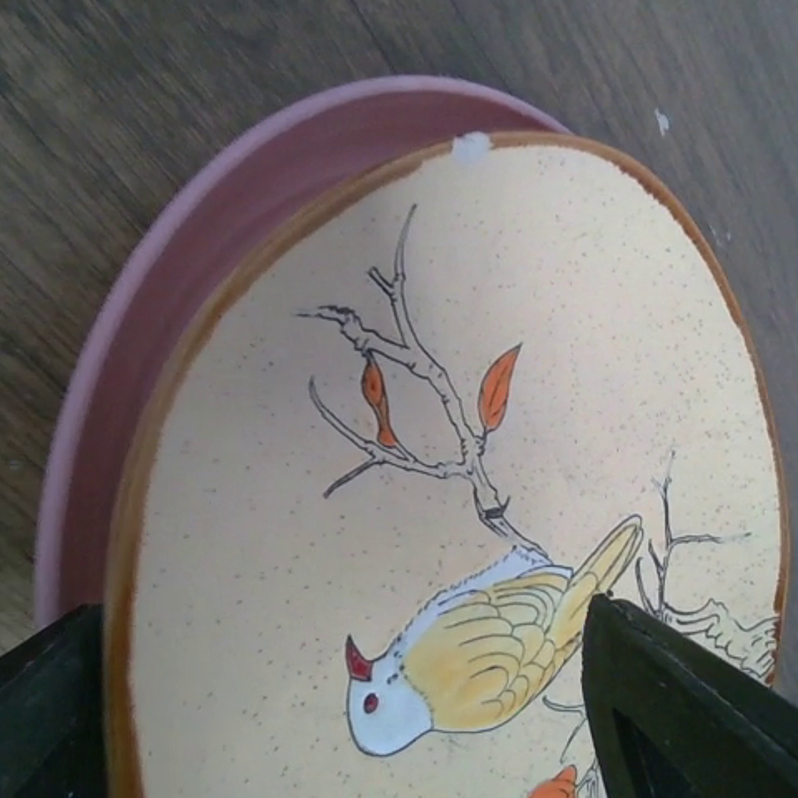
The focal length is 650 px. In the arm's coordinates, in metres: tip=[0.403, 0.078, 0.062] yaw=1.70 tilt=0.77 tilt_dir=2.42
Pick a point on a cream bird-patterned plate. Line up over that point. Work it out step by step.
Cream bird-patterned plate: pixel (466, 408)
Spot straight below the gripper: (291, 615)
Offset right in the image ≈ 0.044 m
Offset up in the image ≈ 0.036 m
Image right, in the arm's axes = (cos(yaw), sin(yaw)) = (cos(1.70), sin(1.70)) = (-0.129, 0.992)
Image up, in the arm's axes = (-sin(yaw), cos(yaw)) = (-0.992, -0.129)
Move = offset right × image right + offset up × image up = 0.044 × (-0.129, 0.992) + 0.036 × (-0.992, -0.129) = (-0.041, 0.039) m
New position = tip + move = (0.403, 0.078) + (-0.041, 0.039) = (0.362, 0.117) m
Distance to move = √((-0.041)² + 0.039²) = 0.057 m
Already lined up (within 0.02 m)? 0.057 ≥ 0.02, so no
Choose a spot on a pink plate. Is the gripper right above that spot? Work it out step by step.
Pink plate: pixel (348, 128)
Spot straight below the gripper: (291, 615)
Offset right in the image ≈ 0.020 m
Offset up in the image ≈ 0.093 m
Image right, in the arm's axes = (cos(yaw), sin(yaw)) = (cos(1.70), sin(1.70)) = (-0.129, 0.992)
Image up, in the arm's axes = (-sin(yaw), cos(yaw)) = (-0.992, -0.129)
Move = offset right × image right + offset up × image up = 0.020 × (-0.129, 0.992) + 0.093 × (-0.992, -0.129) = (-0.095, 0.008) m
New position = tip + move = (0.403, 0.078) + (-0.095, 0.008) = (0.308, 0.086) m
Distance to move = √((-0.095)² + 0.008²) = 0.095 m
Lined up (within 0.02 m)? 0.095 ≥ 0.02, so no
